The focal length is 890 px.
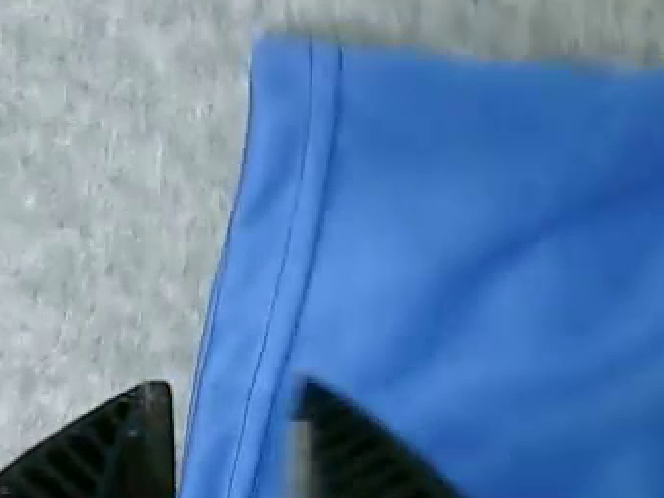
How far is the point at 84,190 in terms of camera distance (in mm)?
196

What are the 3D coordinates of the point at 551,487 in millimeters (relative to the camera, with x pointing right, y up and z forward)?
(50, -55, 216)

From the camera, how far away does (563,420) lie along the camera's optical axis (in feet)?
0.69

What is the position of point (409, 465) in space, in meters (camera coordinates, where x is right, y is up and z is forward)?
(0.009, -0.027, 0.111)

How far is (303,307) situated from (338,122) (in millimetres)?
41

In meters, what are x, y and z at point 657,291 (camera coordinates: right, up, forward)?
(0.071, -0.010, 0.208)

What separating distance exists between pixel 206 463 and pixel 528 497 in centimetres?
7.6

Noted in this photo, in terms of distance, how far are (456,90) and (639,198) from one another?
0.05 meters

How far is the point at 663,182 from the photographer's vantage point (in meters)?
0.20

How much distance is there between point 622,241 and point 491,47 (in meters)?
0.05

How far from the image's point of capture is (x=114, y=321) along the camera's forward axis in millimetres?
206

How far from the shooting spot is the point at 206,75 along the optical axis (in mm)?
193

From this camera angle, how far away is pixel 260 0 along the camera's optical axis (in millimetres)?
190

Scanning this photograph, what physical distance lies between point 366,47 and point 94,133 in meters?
0.06

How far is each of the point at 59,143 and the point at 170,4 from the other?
39 millimetres

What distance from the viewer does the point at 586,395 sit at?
211mm

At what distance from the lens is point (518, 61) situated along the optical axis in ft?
0.66

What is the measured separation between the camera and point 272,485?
0.21 meters
